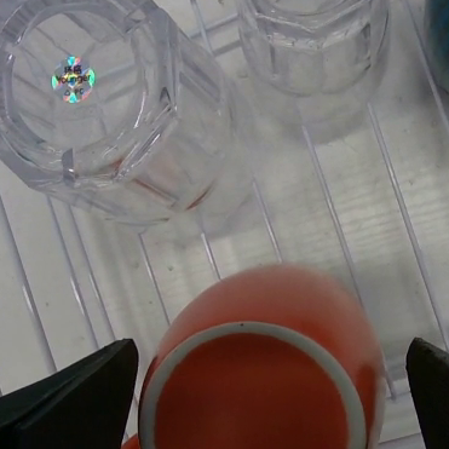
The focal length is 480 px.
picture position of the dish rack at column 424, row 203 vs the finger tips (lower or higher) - higher
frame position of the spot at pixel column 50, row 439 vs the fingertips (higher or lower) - lower
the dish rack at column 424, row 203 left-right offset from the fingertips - right by 2.9 inches
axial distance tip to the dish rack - 3.7 inches
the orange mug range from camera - 4.6 inches
